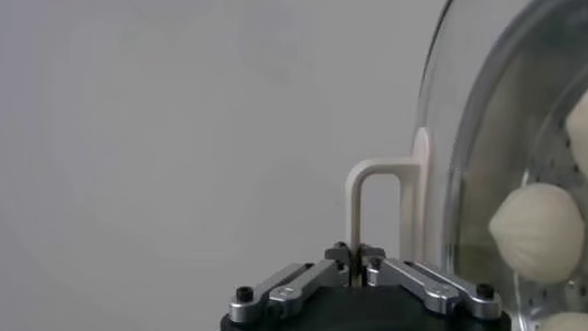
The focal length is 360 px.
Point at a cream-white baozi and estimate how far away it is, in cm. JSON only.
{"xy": [535, 227], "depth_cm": 26.4}
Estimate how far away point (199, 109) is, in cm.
54.6
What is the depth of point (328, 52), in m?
0.533
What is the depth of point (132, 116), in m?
0.549
